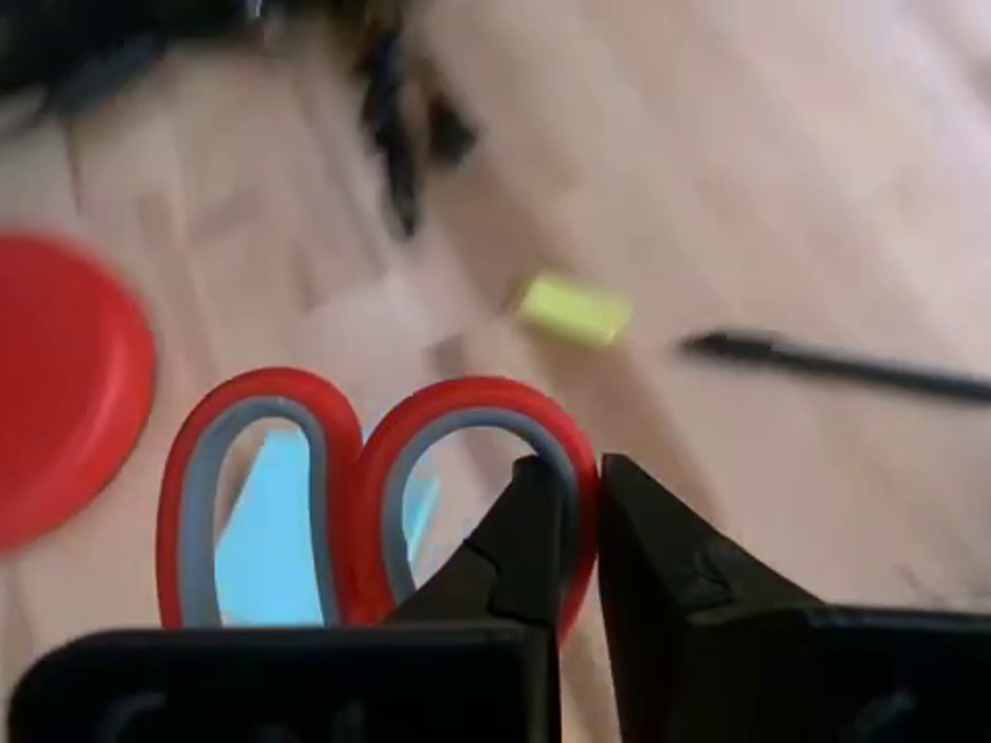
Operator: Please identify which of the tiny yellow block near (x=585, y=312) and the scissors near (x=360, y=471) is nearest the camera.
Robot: scissors
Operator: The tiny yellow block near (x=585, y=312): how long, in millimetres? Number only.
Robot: 46
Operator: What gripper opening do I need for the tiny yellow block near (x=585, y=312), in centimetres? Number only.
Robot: 2.5
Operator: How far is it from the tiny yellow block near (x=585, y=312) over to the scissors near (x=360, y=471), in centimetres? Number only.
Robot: 20.9
